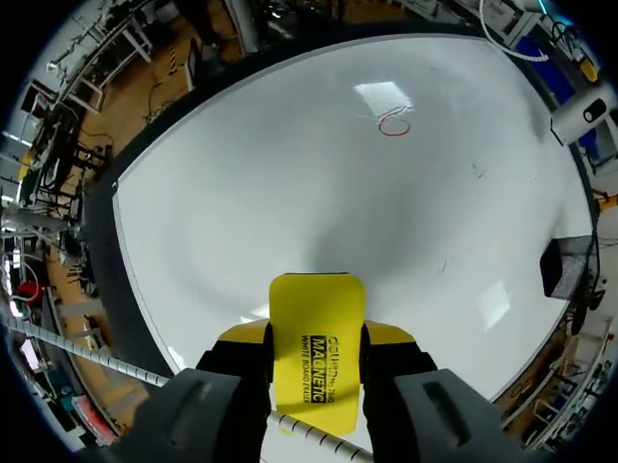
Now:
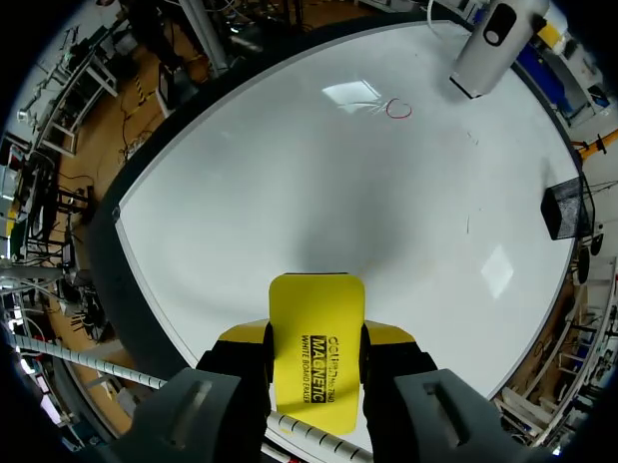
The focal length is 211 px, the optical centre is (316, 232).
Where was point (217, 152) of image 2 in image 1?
[203, 149]
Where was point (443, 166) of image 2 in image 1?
[434, 198]
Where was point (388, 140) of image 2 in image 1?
[375, 160]
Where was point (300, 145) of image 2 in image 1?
[279, 153]
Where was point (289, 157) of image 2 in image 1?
[265, 165]
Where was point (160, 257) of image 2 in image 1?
[143, 239]
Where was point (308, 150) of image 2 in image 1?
[285, 160]
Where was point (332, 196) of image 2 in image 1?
[299, 213]
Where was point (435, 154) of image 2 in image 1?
[428, 183]
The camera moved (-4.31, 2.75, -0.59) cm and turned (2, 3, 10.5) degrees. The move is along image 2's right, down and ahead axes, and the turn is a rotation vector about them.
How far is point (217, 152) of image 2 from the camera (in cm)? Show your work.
Same point in image 1: (203, 149)
Lens distortion: too large to triangulate
Depth by eye: about 20.4 cm
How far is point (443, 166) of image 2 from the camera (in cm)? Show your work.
Same point in image 1: (434, 198)
Lens distortion: too large to triangulate
Depth by eye: about 19.8 cm
